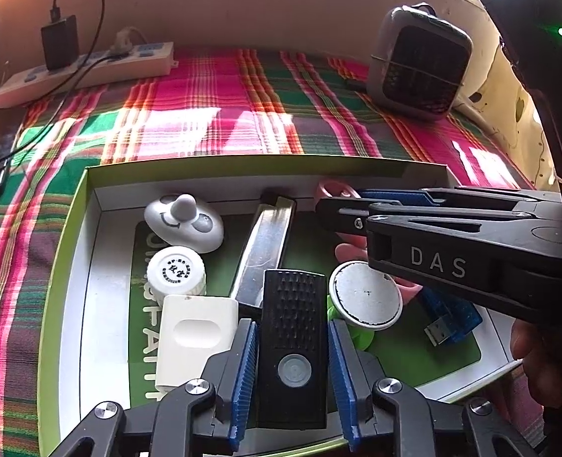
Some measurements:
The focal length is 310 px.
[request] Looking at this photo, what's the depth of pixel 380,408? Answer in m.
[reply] About 0.070m.
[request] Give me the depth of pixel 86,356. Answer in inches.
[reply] 4.4in or so.
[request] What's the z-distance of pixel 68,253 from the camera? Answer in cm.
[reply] Its depth is about 11.9cm.
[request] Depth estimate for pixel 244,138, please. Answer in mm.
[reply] 245mm or so.
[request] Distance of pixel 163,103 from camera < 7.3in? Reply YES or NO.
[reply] NO.
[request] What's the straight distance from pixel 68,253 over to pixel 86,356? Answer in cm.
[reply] It comes to 4.9cm.
